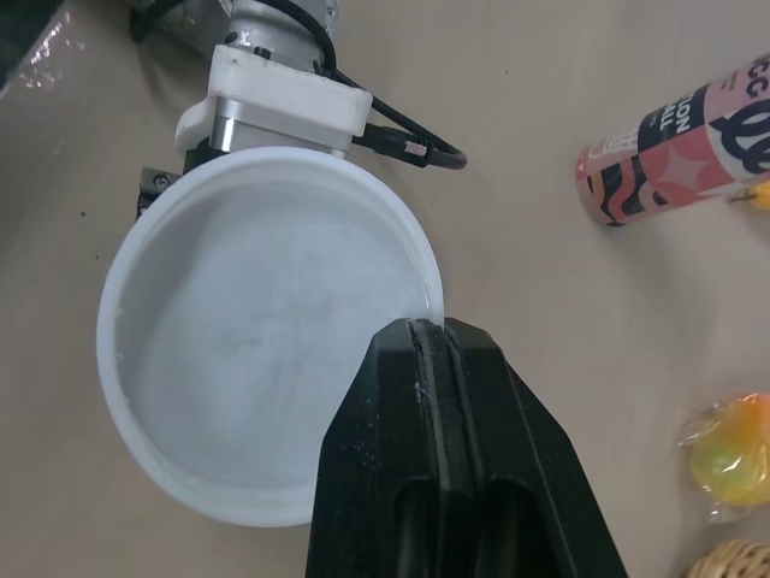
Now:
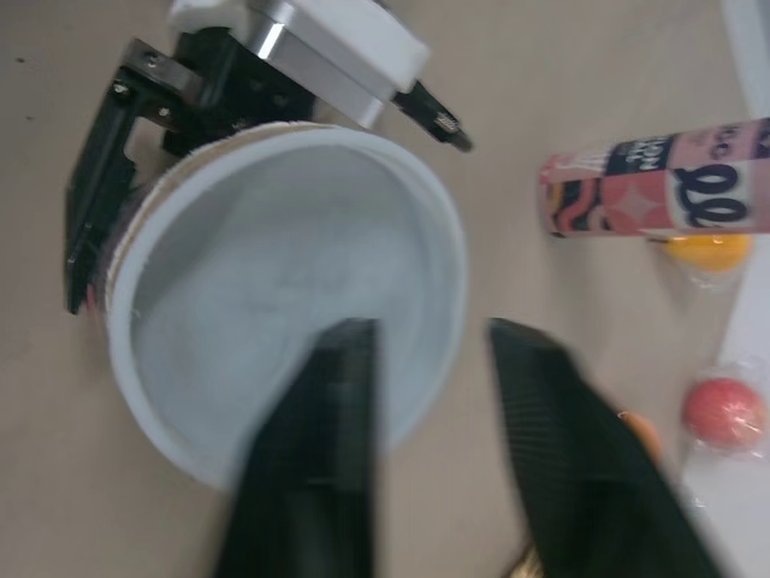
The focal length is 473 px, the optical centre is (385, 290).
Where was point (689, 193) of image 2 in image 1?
[739, 139]
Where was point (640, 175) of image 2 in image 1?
[677, 138]
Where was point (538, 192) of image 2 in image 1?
[579, 188]
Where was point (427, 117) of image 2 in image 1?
[398, 149]
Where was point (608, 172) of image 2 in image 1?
[642, 147]
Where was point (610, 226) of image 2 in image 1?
[664, 200]
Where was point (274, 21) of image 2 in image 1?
[227, 118]
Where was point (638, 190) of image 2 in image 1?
[680, 155]
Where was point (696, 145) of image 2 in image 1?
[728, 89]
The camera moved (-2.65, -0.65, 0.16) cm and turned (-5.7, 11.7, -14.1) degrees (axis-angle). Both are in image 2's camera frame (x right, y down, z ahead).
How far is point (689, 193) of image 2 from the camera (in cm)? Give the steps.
Match in image 1: (739, 139)
Lens distortion: small
Without the rotation = (739, 139) rotated by (5.7, -11.7, 14.1) degrees = (642, 180)
Disparity in x = 642 - 689 = -47 px
Pixels from centre = 642 - 385 = 257 px
Depth = (focal length · move right - pixels from centre · move ahead) / disparity = (473 · (-2.65) - 257 · 0.16) / (-47) = (-1253.45 - 41.12) / (-47) = -1294.57 / (-47) = 27.5 cm
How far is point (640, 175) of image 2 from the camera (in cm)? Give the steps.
Match in image 1: (677, 138)
Lens distortion: small
Without the rotation = (677, 138) rotated by (5.7, -11.7, 14.1) degrees = (594, 163)
Disparity in x = 594 - 640 = -46 px
Pixels from centre = 594 - 385 = 209 px
Depth = (focal length · move right - pixels from centre · move ahead) / disparity = (473 · (-2.65) - 209 · 0.16) / (-46) = (-1253.45 - 33.44) / (-46) = -1286.89 / (-46) = 28.0 cm
